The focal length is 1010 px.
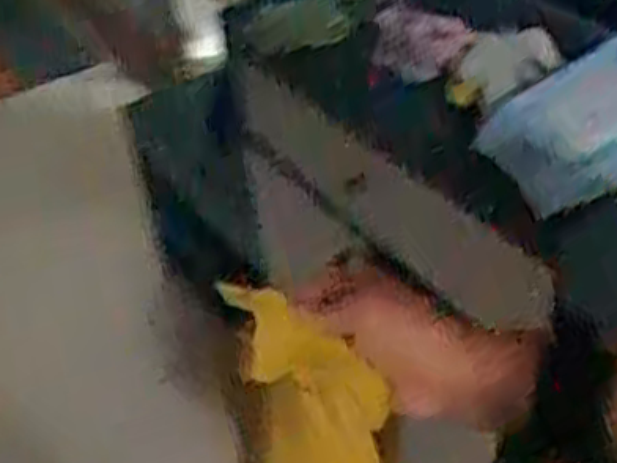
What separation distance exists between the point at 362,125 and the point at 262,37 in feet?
0.609

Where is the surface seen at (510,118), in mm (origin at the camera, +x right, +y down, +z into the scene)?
(183, -102, 924)

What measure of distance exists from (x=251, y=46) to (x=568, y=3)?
15.09 inches

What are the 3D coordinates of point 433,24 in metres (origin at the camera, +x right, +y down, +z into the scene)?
(0.147, -0.244, 1.198)

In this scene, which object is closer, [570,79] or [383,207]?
[570,79]

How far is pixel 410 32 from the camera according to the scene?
1195mm

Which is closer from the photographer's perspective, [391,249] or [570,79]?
[570,79]

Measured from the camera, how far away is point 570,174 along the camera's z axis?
0.892m

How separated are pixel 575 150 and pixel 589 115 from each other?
4.4cm

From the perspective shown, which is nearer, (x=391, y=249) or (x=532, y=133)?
(x=532, y=133)

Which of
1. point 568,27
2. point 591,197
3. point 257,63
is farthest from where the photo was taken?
point 257,63

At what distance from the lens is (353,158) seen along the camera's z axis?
47.10 inches

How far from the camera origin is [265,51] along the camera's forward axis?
1282 mm

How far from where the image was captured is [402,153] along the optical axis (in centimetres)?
122.3

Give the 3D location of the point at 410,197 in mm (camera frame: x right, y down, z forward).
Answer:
(123, -41, 1235)

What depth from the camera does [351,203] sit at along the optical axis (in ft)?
4.004

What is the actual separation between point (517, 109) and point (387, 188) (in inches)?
12.25

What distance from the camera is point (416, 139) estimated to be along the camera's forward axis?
1.231m

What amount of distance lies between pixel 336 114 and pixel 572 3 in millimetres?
299

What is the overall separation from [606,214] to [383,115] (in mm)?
378

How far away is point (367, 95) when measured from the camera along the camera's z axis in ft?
3.929

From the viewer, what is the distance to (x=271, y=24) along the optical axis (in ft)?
4.196

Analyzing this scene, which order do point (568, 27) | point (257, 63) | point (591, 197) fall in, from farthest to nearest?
point (257, 63)
point (568, 27)
point (591, 197)
